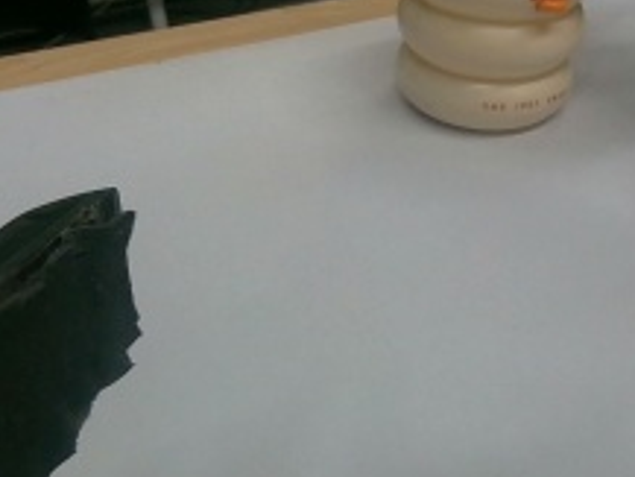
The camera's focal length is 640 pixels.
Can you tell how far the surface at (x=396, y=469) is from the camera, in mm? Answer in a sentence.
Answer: The range from the camera to the surface at (x=396, y=469) is 204 mm.
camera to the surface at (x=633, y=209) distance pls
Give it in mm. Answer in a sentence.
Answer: From the look of it, the surface at (x=633, y=209) is 291 mm from the camera.
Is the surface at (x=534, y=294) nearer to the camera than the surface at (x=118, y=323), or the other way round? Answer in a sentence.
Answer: The surface at (x=118, y=323) and the surface at (x=534, y=294) differ in depth, and the closer of them is the surface at (x=118, y=323).
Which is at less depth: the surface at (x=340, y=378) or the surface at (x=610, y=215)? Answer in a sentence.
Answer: Measured from the camera, the closer of the surface at (x=340, y=378) and the surface at (x=610, y=215) is the surface at (x=340, y=378).
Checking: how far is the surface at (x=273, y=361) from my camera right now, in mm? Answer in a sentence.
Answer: The range from the camera to the surface at (x=273, y=361) is 238 mm.
